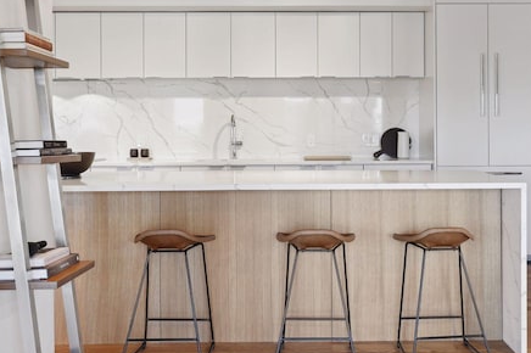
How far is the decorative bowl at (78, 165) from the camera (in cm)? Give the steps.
Edge pixels: (60, 174), (95, 153)
Physical size ≈ 23.2 cm
Size in the image = √((95 − 60)² + (174 − 153)²) = 41 px
Focal length ≈ 590 px
Distance = focal length × physical size ÷ size in the image = 590 × 23.2 ÷ 41 = 333.9 cm
